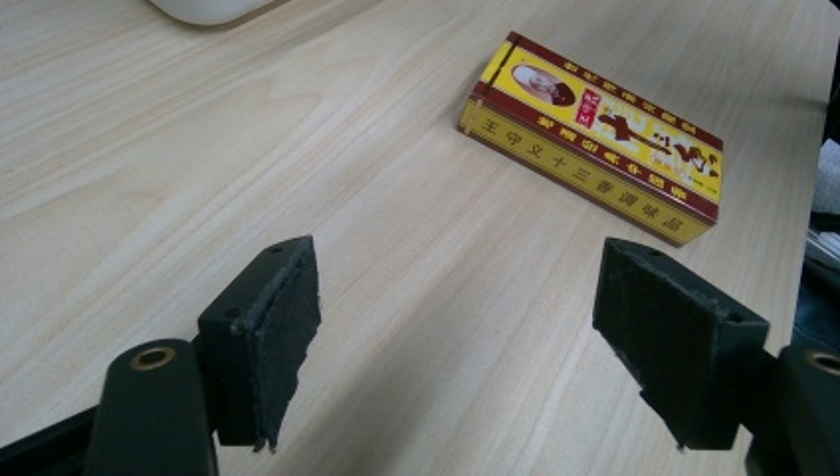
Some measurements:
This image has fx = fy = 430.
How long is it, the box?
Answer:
about 116 mm
